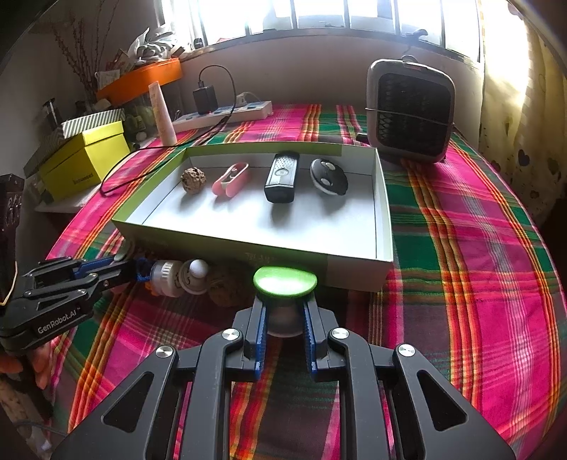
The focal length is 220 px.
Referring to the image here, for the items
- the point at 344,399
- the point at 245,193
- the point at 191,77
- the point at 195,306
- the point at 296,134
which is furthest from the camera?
the point at 191,77

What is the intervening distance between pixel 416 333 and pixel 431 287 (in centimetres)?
3.8

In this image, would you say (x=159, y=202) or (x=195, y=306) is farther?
(x=159, y=202)

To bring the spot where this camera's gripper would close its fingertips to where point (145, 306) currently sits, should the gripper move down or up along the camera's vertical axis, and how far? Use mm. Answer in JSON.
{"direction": "down", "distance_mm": 20}

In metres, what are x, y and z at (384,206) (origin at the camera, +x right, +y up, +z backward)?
(0.075, 0.023, -0.146)

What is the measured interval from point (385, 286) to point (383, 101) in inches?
8.42

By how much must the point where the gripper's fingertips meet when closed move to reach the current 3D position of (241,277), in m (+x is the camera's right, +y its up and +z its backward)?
(-0.027, 0.011, -0.006)

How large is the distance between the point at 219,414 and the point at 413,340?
0.120m

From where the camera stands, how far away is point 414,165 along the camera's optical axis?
0.236m

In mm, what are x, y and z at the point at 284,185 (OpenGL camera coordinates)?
(2, 45, -187)

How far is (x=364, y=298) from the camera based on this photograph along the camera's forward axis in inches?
5.27

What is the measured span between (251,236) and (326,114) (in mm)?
361

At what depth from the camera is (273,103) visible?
546 mm

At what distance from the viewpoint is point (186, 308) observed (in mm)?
143

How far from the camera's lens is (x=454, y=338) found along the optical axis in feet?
0.327

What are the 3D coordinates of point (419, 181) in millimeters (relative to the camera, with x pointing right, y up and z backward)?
(160, 65, -211)

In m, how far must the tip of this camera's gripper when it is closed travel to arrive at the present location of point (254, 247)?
0.035

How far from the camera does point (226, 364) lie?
6.7 cm

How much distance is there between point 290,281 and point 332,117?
1.281 feet

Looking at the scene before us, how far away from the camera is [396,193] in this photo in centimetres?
20.1

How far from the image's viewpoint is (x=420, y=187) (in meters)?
0.205

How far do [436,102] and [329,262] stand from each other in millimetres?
239

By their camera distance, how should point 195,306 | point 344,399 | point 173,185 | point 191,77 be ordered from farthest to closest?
point 191,77 → point 173,185 → point 195,306 → point 344,399

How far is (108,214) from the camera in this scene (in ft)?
0.814

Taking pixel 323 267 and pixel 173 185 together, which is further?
pixel 173 185

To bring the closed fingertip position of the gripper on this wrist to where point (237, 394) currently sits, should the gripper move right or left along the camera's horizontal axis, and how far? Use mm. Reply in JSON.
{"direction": "left", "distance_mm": 27}
